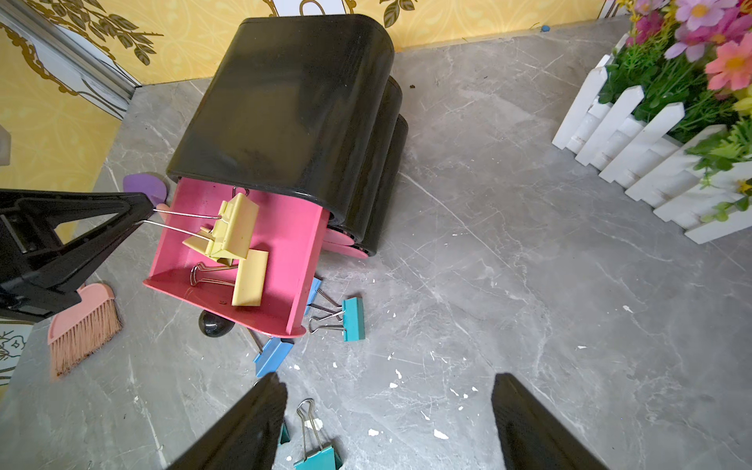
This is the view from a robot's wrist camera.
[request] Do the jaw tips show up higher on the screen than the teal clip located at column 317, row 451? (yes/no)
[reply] Yes.
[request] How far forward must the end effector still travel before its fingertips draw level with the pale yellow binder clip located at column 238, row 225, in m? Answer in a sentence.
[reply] The approach depth from the fingertips to the pale yellow binder clip located at column 238, row 225 is about 0.147 metres.
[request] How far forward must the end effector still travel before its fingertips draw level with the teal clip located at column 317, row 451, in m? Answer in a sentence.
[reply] The approach depth from the fingertips to the teal clip located at column 317, row 451 is about 0.114 metres.
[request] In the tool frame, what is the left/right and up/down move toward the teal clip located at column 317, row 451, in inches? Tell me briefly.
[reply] It's 3.2 inches to the left and 10.7 inches down.
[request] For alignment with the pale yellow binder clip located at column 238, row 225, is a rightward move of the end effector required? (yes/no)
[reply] No
